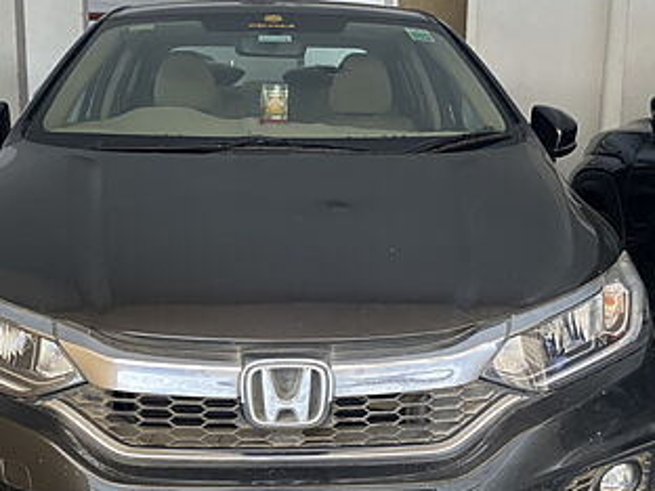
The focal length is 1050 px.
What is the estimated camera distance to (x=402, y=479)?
1801 mm

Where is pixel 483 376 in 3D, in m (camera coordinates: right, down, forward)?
(0.28, 0.23, 1.87)

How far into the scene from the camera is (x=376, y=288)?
1.94 m

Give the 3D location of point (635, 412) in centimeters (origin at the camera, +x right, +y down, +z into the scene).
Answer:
(59, 32, 201)

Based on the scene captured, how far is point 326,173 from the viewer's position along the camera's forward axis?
2424mm

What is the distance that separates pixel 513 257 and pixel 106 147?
105 centimetres

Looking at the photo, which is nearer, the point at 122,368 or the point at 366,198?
the point at 122,368

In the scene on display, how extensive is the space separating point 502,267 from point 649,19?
520cm

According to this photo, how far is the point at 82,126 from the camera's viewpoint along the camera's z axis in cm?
276

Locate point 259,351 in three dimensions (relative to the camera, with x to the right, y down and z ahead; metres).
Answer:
(-0.12, 0.18, 1.81)

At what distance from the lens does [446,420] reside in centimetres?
185

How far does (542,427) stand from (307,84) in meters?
1.42

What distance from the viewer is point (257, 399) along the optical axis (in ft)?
5.89

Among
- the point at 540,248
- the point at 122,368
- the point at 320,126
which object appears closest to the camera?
the point at 122,368

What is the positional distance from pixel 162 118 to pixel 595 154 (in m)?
2.38

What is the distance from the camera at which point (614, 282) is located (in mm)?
2112

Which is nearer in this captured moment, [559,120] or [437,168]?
[437,168]

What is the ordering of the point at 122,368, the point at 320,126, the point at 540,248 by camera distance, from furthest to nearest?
1. the point at 320,126
2. the point at 540,248
3. the point at 122,368

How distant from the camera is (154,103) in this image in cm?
291

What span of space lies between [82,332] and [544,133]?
183 centimetres

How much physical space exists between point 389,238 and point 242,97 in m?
0.97

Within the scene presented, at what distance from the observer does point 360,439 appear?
1829mm

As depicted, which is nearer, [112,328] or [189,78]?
[112,328]
